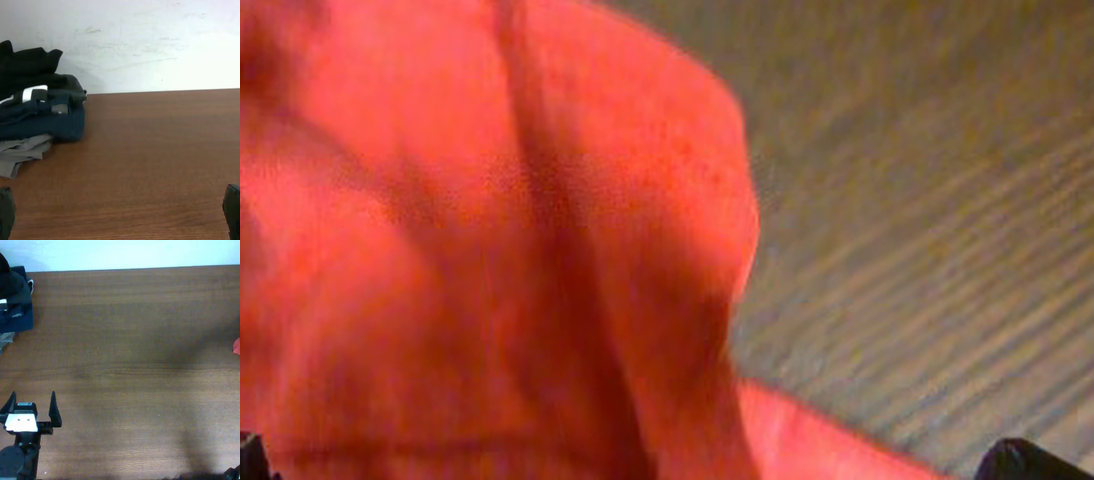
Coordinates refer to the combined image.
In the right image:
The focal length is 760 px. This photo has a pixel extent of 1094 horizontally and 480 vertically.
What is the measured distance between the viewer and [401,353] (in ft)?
0.480

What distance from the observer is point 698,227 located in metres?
0.153

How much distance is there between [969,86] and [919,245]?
1.53 inches

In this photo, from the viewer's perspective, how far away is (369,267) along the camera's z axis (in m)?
0.149

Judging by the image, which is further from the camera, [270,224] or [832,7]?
[832,7]

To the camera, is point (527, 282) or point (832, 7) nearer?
point (527, 282)

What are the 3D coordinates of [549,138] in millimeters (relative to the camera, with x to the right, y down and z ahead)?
(-24, -21, 154)

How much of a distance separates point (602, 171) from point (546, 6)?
0.039 metres

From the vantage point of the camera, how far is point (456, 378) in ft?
0.479

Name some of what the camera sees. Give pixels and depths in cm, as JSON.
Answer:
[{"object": "rumpled red cloth", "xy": [348, 271], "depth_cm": 14.8}]

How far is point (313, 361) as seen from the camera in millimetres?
145

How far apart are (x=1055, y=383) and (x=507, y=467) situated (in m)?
0.108

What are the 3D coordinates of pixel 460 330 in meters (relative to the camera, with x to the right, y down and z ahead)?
(-0.041, 0.018, 0.148)

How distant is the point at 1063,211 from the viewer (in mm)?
163

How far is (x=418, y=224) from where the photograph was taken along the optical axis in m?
0.152

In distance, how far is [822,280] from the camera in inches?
6.15

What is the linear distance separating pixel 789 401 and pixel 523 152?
73 mm
